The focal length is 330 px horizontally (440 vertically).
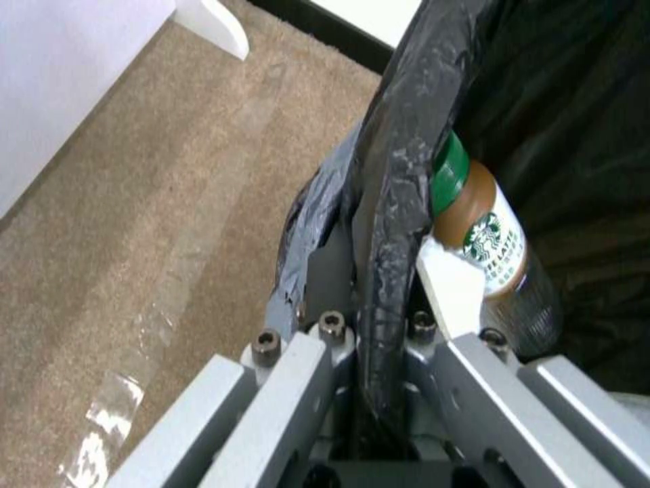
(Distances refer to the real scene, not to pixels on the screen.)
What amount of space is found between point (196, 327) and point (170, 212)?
0.440 ft

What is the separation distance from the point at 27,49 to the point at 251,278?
32.1 cm

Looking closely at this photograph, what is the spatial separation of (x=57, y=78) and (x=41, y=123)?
4.6 cm

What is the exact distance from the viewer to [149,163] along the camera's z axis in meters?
0.489

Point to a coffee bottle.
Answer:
(490, 238)

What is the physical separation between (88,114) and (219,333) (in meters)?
0.320

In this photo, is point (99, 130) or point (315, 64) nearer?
point (99, 130)

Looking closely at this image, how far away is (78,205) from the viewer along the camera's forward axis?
1.454ft

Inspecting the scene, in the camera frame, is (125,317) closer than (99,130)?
Yes

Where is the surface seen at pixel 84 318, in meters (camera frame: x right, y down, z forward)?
(-0.294, 0.070, 0.401)

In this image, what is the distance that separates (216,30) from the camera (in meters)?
0.575

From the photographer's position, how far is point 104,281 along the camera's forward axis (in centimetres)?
42.0

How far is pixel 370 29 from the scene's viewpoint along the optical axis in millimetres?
613

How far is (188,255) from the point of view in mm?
455

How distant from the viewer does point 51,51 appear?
396 mm

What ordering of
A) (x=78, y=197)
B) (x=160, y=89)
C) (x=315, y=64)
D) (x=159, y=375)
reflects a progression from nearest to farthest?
(x=159, y=375), (x=78, y=197), (x=160, y=89), (x=315, y=64)

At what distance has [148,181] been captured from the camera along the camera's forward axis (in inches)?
18.84

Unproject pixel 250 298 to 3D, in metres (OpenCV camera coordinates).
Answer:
(-0.102, 0.057, 0.454)
